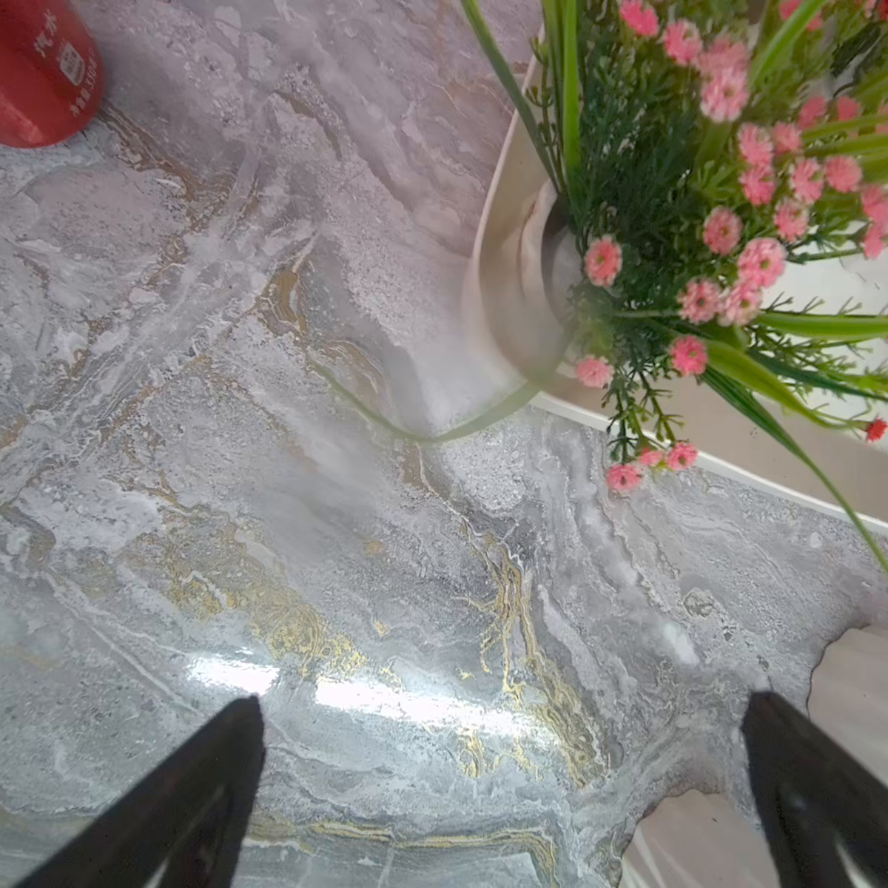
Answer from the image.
In the wrist camera view, aligning the jaws with the pink plant at [603, 254] takes a move of 1.0 in to the right and 2.7 in up.
Centering the claw on the red can at [1, 63] means moving it 6.7 in to the left and 4.6 in up.
In the pointing direction, the distance still to close between the jaws and the pink plant at [603, 254] is 2.7 in.
Ignoring sideways offset, the red can at [1, 63] is ahead of the fingertips along the gripper's pointing direction by 5.6 in.
